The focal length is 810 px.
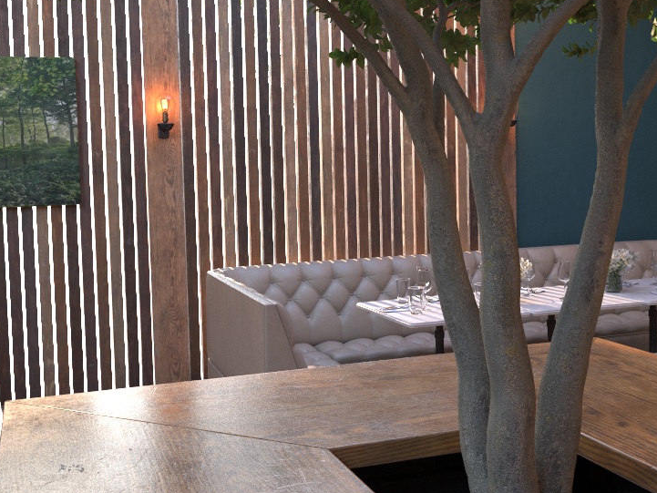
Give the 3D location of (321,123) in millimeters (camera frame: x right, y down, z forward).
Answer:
(-56, -929, 6054)

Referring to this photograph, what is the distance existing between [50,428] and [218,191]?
4.12 metres

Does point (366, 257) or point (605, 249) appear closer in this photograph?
point (605, 249)

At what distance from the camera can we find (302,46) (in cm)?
594

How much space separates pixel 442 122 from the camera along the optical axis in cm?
158

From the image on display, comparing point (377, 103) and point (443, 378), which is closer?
point (443, 378)

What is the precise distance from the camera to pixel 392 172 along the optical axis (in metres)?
6.29

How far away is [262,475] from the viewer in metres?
1.50

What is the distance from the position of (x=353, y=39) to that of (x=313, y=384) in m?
0.98

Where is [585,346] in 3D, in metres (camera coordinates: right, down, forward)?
(0.46, 0.18, 1.46)

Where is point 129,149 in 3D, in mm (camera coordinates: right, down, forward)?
(-1390, -676, 5566)

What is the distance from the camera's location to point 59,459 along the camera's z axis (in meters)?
1.59

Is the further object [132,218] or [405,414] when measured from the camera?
[132,218]

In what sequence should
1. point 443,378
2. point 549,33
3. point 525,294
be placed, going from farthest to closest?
1. point 525,294
2. point 443,378
3. point 549,33

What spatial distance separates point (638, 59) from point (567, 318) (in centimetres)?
627

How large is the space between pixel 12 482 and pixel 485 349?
889mm

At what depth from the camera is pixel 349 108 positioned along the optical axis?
611cm

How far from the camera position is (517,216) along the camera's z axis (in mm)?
6755

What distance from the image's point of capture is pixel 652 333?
5627mm

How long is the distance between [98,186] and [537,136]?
359 cm

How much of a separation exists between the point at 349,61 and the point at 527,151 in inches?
196

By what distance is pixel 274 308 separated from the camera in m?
4.20

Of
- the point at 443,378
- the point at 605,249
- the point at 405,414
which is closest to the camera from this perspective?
the point at 605,249
